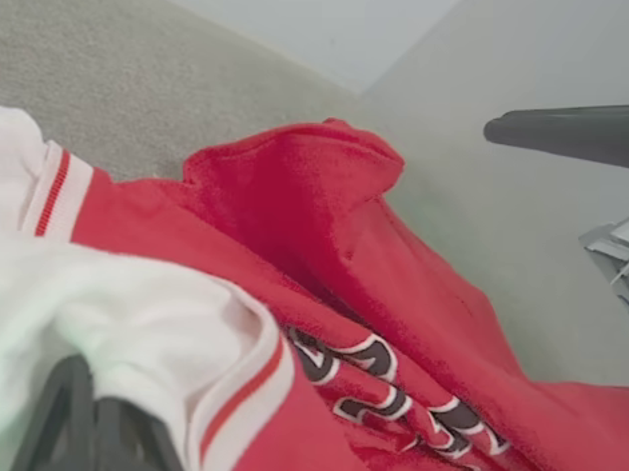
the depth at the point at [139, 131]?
23.8 centimetres
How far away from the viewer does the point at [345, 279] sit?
23.5 centimetres
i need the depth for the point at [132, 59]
26.6 centimetres
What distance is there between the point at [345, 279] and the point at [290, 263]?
1.9 centimetres
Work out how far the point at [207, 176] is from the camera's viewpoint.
23.4 centimetres
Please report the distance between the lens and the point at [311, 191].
23.2 centimetres
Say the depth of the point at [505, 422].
25.4 centimetres
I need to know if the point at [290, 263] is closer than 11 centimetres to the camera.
No
